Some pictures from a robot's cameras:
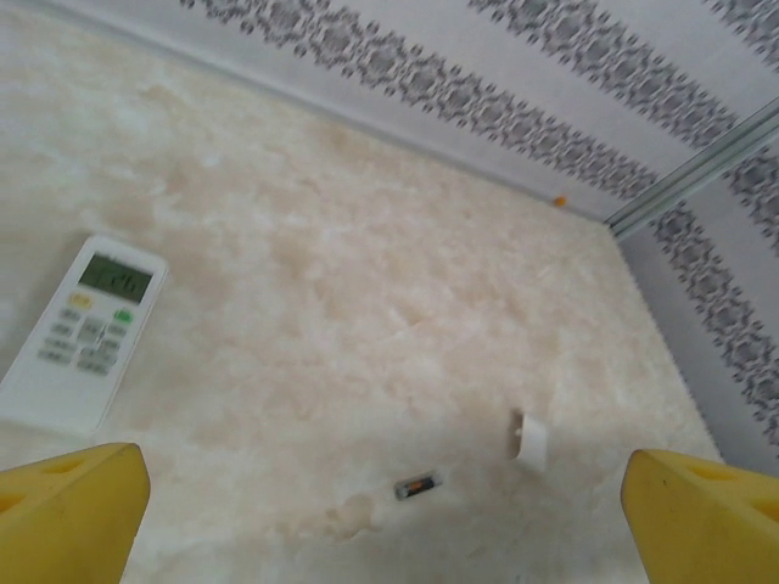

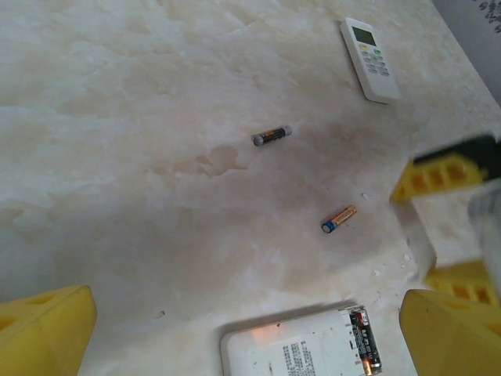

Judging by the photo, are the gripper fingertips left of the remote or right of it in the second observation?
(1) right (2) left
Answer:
2
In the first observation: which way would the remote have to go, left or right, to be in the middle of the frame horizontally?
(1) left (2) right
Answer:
2
